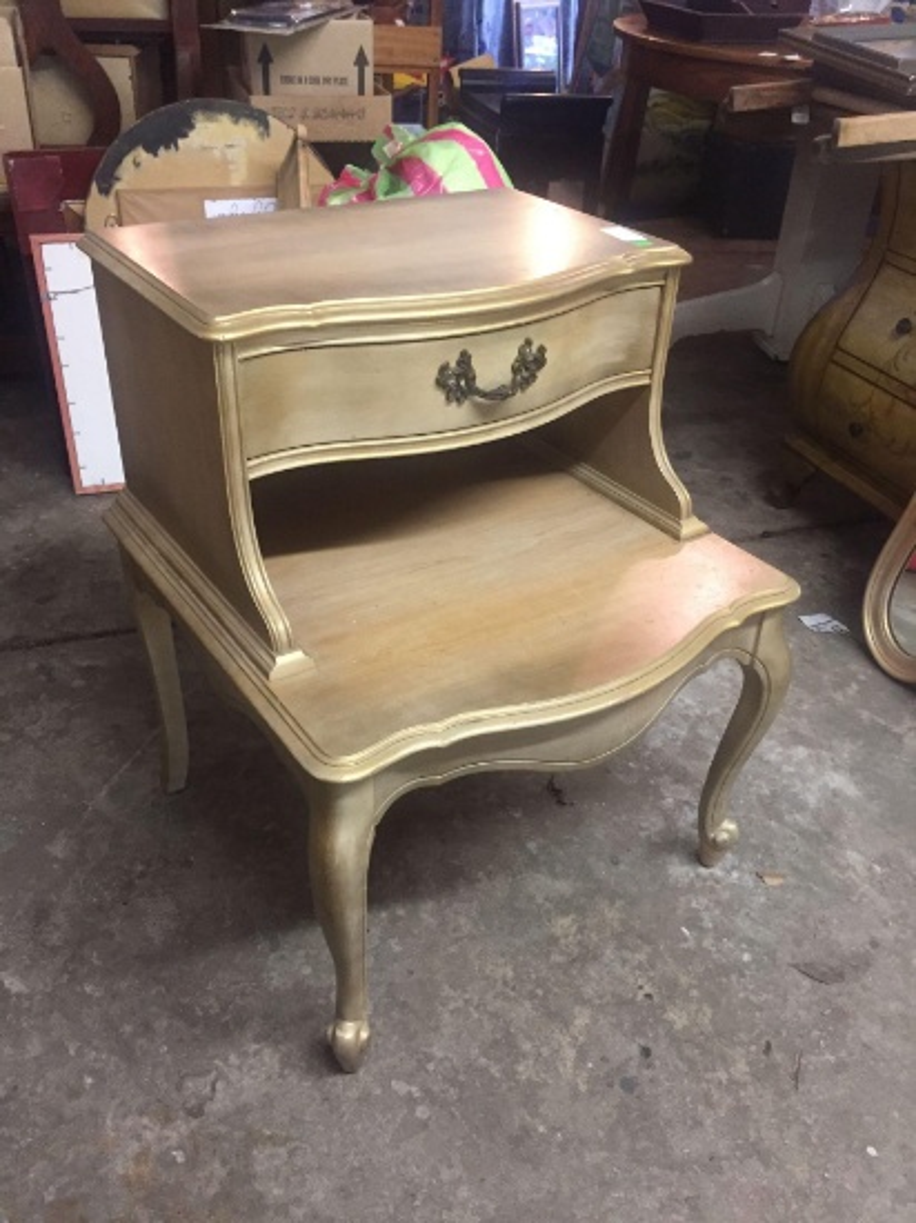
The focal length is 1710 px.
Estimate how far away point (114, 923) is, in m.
1.839
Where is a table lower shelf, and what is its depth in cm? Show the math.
Position in the image: (481, 597)
Edges: (276, 592), (792, 597)
Apparent size = √((792 - 276)² + (597 - 592)²) = 516 px
Physical size ≈ 50.7 cm
Distance from the camera = focal length · physical size / apparent size = 1710 · 50.7 / 516 = 168.0 cm
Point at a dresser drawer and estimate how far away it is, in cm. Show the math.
Position in the image: (412, 370)
Edges: (243, 419), (652, 334)
Apparent size = √((652 - 243)² + (419 - 334)²) = 418 px
Physical size ≈ 37.2 cm
Distance from the camera = focal length · physical size / apparent size = 1710 · 37.2 / 418 = 152.2 cm
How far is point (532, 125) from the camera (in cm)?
362.7
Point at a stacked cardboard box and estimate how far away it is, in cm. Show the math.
Position in the image: (319, 81)
Edges: (243, 50), (390, 107)
Apparent size = √((390 - 243)² + (107 - 50)²) = 158 px
Physical size ≈ 26.5 cm
Distance from the camera = focal length · physical size / apparent size = 1710 · 26.5 / 158 = 286.8 cm
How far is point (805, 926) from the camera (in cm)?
189.2
